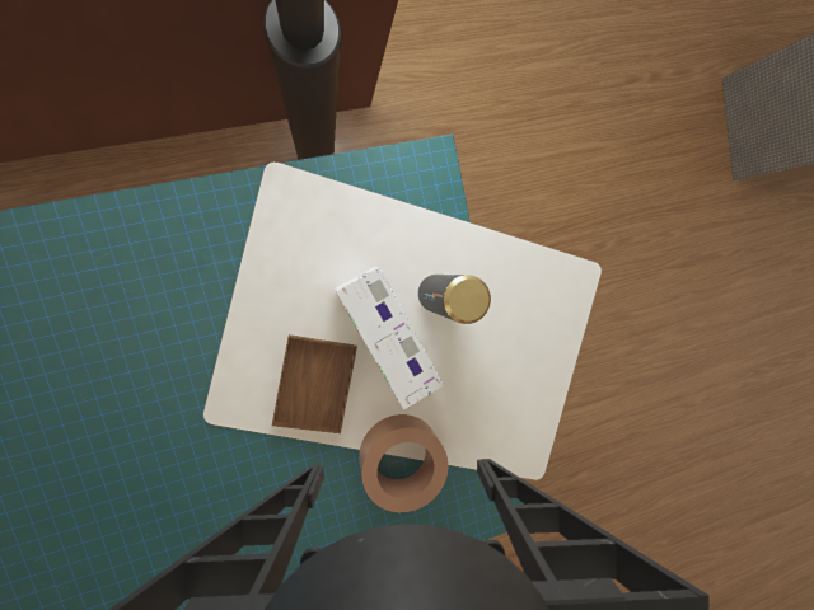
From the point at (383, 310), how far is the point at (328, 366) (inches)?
roughly 4.8 inches

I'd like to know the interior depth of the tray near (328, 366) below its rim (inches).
roughly 0.4 inches

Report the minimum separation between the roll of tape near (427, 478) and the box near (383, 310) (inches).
roughly 1.2 inches

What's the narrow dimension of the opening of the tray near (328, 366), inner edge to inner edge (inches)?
roughly 3.4 inches

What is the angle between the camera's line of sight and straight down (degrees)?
roughly 12°

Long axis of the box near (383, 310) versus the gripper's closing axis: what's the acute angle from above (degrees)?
roughly 63°

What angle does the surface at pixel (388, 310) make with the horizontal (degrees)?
roughly 0°

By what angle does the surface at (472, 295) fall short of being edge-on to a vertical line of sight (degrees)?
roughly 90°

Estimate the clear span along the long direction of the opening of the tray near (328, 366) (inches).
roughly 4.5 inches

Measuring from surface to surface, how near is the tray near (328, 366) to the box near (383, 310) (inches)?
roughly 0.5 inches

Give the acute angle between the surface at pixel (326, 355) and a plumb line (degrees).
roughly 90°

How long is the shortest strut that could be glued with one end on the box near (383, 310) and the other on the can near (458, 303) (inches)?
roughly 1.3 inches

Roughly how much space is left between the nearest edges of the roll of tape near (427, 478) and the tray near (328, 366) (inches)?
roughly 1.4 inches

